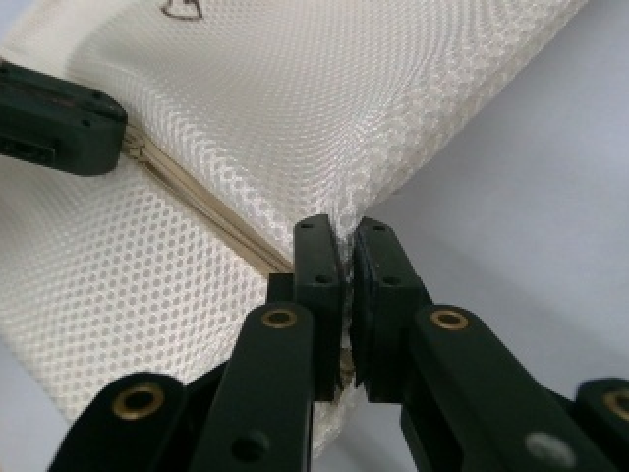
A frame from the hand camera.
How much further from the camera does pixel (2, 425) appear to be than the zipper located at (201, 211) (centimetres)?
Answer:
About 3.9 cm further away.
